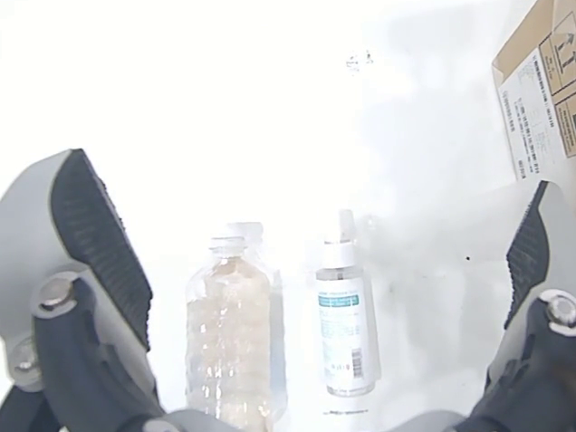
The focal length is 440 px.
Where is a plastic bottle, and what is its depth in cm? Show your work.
Pixel: (226, 364)
Opposite edges: (187, 331), (269, 330)
Size in the image = √((269 - 187)² + (331 - 330)²) = 82 px
Physical size ≈ 6.4 cm
Distance = focal length × physical size / size in the image = 440 × 6.4 / 82 = 34.3 cm
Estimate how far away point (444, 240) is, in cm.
36.0
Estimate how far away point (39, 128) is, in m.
0.421
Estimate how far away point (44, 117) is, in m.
0.421
